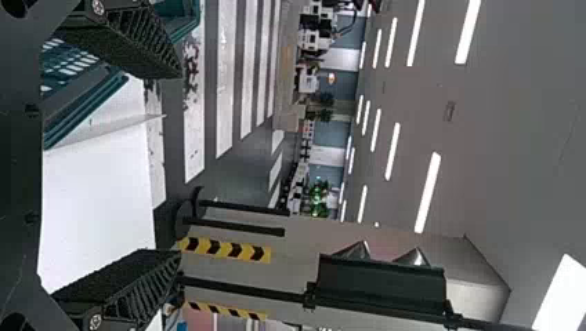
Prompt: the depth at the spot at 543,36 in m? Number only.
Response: 2.29

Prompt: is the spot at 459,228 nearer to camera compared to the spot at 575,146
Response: No

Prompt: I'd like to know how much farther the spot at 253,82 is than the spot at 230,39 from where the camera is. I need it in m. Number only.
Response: 1.26

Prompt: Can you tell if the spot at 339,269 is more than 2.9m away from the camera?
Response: No

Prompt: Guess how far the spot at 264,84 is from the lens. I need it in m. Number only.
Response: 5.20

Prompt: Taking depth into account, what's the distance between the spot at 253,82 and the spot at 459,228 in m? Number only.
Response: 3.29

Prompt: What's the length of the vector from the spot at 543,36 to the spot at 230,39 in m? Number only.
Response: 2.77

